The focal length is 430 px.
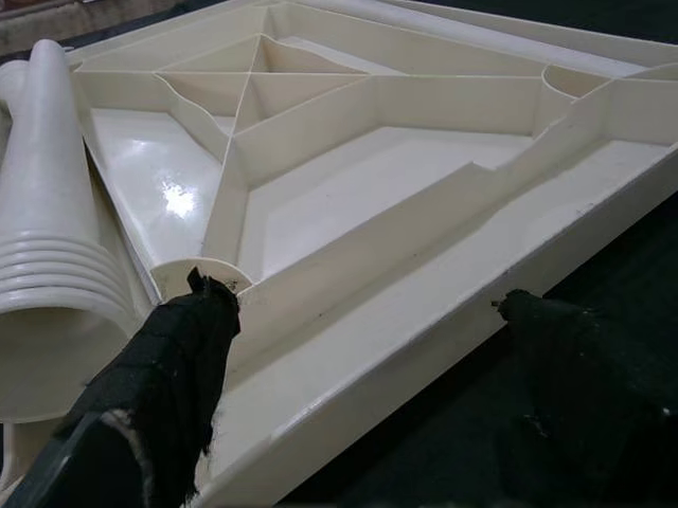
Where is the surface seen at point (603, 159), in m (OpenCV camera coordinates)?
(0.112, -0.041, 0.188)

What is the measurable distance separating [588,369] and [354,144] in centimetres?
19.1

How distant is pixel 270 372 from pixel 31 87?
8.80 inches

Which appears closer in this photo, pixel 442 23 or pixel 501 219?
pixel 501 219

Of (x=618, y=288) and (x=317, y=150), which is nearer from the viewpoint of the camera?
(x=618, y=288)

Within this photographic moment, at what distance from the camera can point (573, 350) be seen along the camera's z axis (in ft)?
0.249

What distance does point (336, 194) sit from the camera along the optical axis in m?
0.208

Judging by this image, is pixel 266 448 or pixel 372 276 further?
pixel 372 276

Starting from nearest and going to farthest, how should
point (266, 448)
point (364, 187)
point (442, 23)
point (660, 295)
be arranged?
point (266, 448) → point (660, 295) → point (364, 187) → point (442, 23)

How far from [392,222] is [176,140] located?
0.181m

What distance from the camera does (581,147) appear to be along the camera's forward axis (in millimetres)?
195

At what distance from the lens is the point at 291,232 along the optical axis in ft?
0.624

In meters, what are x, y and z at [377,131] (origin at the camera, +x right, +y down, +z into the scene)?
(0.019, -0.070, 0.250)

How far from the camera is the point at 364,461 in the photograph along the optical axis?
0.411 feet

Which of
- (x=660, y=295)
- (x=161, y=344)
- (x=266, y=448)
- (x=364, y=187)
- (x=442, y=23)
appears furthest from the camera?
(x=442, y=23)

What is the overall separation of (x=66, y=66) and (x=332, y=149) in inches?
7.55

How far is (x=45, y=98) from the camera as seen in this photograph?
227 millimetres

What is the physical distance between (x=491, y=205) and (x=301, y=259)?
0.084 meters

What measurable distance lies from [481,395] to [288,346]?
6.2 cm

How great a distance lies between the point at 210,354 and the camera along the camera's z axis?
8.2cm

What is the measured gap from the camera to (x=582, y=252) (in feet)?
0.509

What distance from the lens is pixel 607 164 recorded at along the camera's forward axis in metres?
0.184

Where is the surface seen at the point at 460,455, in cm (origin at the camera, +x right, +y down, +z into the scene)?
(3.3, 5.7, 12.3)
